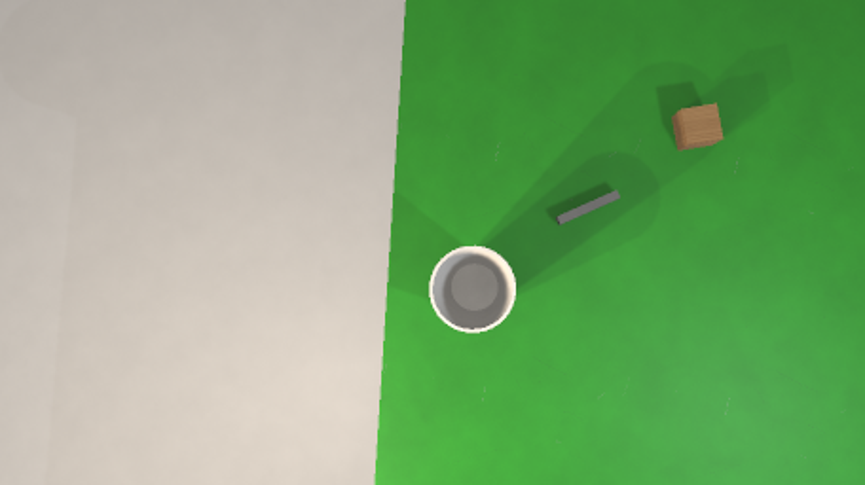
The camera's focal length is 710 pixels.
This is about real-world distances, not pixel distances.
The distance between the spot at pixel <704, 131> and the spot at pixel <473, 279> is 10.8 in.
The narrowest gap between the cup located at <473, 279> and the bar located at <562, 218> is 3.1 in.
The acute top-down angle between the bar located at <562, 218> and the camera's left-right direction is 24°.
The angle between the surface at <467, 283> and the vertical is 90°.
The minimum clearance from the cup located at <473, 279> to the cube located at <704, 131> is 8.7 in.
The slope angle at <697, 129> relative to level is 1°.
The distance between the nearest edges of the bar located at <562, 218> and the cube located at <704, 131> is 3.1 in.
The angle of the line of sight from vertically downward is 5°.
